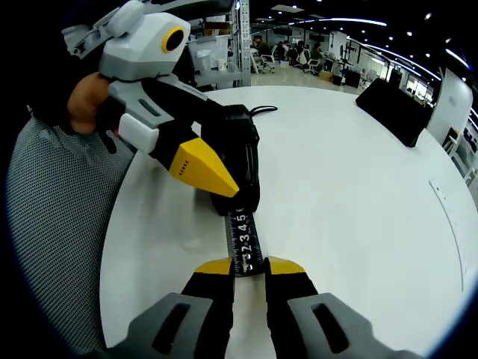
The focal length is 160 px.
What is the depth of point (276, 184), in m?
0.178
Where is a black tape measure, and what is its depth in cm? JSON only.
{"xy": [241, 231], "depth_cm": 13.2}
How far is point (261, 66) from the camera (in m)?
3.111
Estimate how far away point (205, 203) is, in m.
0.164
